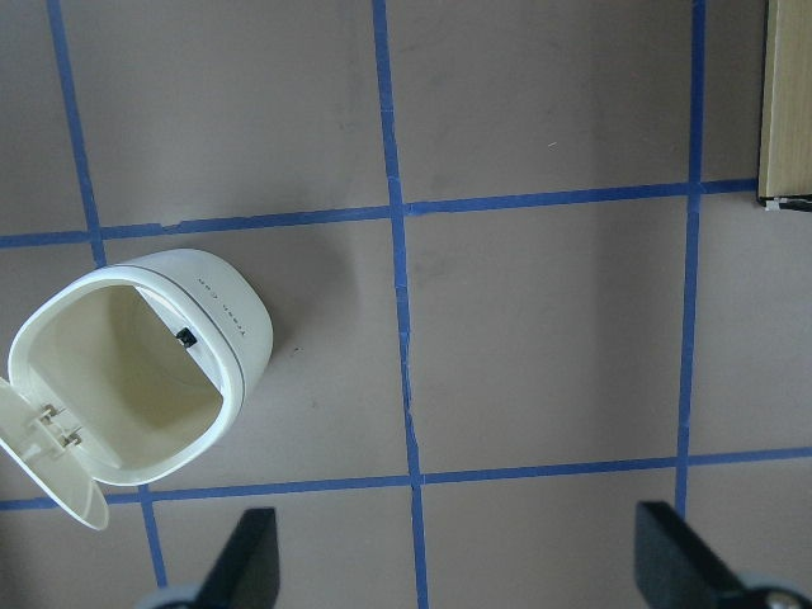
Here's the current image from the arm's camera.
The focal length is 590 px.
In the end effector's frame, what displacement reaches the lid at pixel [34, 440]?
0.232 m left, 0.038 m down and 0.181 m forward

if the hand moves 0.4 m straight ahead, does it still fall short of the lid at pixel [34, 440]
no

